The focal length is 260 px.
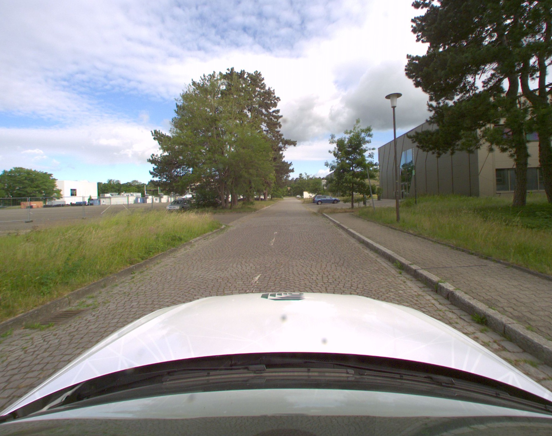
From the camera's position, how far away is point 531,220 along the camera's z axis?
9.36 meters

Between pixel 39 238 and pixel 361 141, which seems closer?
pixel 39 238

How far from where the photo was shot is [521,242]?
17.1 ft

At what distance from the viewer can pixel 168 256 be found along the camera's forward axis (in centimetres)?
787

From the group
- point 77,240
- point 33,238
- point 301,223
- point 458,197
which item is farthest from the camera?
point 458,197

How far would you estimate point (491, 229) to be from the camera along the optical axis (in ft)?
25.2

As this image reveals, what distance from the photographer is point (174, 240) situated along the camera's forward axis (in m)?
9.01

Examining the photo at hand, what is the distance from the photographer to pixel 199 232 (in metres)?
11.3

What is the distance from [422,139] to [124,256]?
1430 cm

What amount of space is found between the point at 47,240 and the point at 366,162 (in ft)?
73.6

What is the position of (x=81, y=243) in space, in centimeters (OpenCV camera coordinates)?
(-516, 64, 704)

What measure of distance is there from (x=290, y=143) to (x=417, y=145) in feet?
75.9

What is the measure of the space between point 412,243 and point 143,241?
25.3 ft

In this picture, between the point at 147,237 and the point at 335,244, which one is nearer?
the point at 147,237

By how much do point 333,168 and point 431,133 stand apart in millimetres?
8636

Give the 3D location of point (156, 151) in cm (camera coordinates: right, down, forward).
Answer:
(-1270, -705, 2738)

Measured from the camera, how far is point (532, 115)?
916 centimetres

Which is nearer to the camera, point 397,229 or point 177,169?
point 397,229

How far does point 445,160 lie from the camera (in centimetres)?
2861

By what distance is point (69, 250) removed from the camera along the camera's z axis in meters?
5.89

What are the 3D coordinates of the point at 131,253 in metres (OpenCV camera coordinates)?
(-3.67, 0.88, 6.77)

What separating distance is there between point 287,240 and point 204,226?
485 cm

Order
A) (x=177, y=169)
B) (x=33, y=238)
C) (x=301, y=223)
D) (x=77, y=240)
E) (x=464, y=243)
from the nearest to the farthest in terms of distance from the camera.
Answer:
(x=464, y=243), (x=77, y=240), (x=33, y=238), (x=301, y=223), (x=177, y=169)
